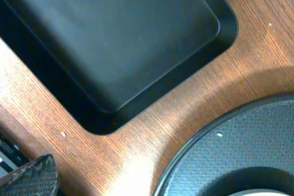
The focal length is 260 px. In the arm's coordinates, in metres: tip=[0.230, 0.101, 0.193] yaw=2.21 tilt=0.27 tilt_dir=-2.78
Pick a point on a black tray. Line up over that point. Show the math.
Black tray: pixel (114, 19)
Spot straight below the gripper: (172, 70)
Offset right in the image ≈ -0.062 m
Offset up in the image ≈ 0.055 m
Image right, in the arm's axes = (cos(yaw), sin(yaw)) = (cos(2.21), sin(2.21)) = (-0.597, 0.803)
Image up, in the arm's axes = (-sin(yaw), cos(yaw)) = (-0.803, -0.597)
Move = offset right × image right + offset up × image up = -0.062 × (-0.597, 0.803) + 0.055 × (-0.803, -0.597) = (-0.007, -0.083) m
New position = tip + move = (0.230, 0.101) + (-0.007, -0.083) = (0.223, 0.018) m
Length of the move = √((-0.007)² + (-0.083)²) = 0.083 m
Lined up before moving (within 0.02 m)? 0.083 ≥ 0.02, so no
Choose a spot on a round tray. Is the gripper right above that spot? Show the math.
Round tray: pixel (290, 140)
Spot straight below the gripper: (172, 70)
Offset right in the image ≈ 0.148 m
Offset up in the image ≈ -0.091 m
Image right, in the arm's axes = (cos(yaw), sin(yaw)) = (cos(2.21), sin(2.21)) = (-0.597, 0.803)
Image up, in the arm's axes = (-sin(yaw), cos(yaw)) = (-0.803, -0.597)
Move = offset right × image right + offset up × image up = 0.148 × (-0.597, 0.803) + (-0.091) × (-0.803, -0.597) = (-0.015, 0.173) m
New position = tip + move = (0.230, 0.101) + (-0.015, 0.173) = (0.215, 0.274) m
Length of the move = √((-0.015)² + 0.173²) = 0.174 m
Lined up (within 0.02 m)? 0.174 ≥ 0.02, so no
